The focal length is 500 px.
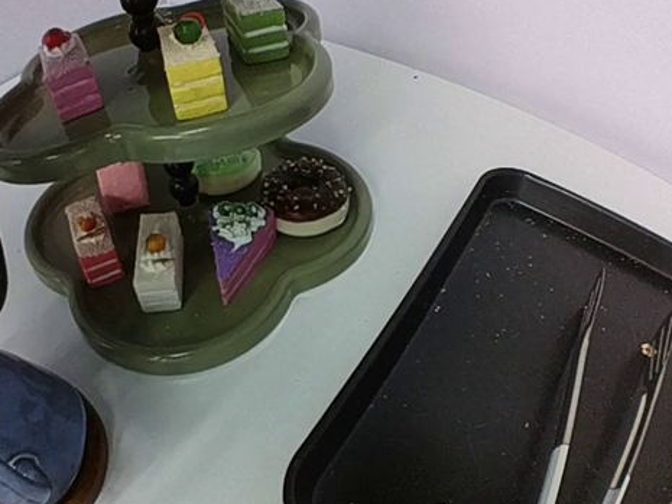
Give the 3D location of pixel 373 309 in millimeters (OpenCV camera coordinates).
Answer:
(26, 39, 335)

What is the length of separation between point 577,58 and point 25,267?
581 millimetres

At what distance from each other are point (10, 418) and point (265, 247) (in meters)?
0.206

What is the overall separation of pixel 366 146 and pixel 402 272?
15.4cm

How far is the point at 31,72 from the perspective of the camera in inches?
11.44

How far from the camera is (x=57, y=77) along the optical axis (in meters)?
0.232

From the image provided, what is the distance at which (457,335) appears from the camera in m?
0.322

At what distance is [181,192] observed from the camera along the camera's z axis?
14.16 inches

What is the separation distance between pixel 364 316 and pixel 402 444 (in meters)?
0.092

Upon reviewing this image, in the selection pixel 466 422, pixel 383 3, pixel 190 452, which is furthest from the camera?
pixel 383 3

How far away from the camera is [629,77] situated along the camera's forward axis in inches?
18.02

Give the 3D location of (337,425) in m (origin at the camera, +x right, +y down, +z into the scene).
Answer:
(0.002, 0.094, 0.260)

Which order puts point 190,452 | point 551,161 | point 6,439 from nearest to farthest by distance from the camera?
point 6,439 → point 190,452 → point 551,161

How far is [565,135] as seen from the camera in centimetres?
50.5

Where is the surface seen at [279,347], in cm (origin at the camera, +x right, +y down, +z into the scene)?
(-3.6, 6.1, 31.1)

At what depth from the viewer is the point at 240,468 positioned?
25.4 cm

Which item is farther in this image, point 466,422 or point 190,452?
point 466,422

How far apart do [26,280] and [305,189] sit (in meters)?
0.230

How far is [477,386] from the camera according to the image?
0.297 metres

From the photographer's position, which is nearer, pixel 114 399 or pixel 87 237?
pixel 114 399

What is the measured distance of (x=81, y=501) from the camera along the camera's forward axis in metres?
0.222

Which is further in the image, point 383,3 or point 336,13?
point 336,13

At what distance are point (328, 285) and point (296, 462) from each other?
0.139 m
